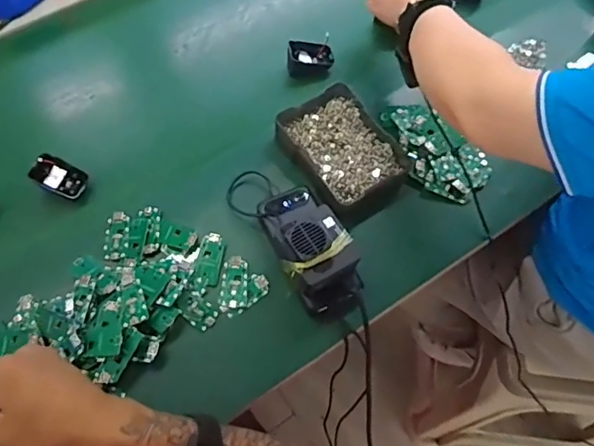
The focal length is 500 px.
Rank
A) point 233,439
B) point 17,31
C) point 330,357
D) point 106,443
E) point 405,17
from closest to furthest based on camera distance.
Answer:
point 106,443 < point 233,439 < point 405,17 < point 17,31 < point 330,357

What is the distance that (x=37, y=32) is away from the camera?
0.783m

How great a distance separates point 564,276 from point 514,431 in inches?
26.69

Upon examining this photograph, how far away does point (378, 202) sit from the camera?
649 millimetres

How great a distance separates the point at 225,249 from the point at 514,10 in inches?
25.24

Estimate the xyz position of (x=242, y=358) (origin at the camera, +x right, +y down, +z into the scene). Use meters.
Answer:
(-0.064, 0.157, 0.573)

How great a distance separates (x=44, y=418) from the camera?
349 mm

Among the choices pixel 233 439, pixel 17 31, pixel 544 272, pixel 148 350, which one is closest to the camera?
pixel 233 439

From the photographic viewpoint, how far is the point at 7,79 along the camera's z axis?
72.4cm

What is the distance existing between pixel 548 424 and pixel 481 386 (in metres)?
0.386

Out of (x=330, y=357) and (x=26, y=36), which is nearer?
(x=26, y=36)

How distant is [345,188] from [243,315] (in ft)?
0.666

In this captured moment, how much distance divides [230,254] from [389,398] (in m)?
0.849

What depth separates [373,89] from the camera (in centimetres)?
78.4

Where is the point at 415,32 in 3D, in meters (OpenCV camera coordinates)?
(0.142, -0.231, 0.612)

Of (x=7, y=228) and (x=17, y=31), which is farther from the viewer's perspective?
(x=17, y=31)

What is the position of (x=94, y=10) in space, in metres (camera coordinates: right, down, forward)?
(-0.340, -0.356, 0.809)

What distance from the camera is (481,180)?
0.686 metres

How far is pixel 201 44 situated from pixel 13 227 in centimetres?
45.0

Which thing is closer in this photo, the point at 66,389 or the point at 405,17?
the point at 66,389

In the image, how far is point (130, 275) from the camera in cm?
58.4

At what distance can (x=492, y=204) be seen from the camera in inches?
26.50

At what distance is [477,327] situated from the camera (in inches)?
36.93
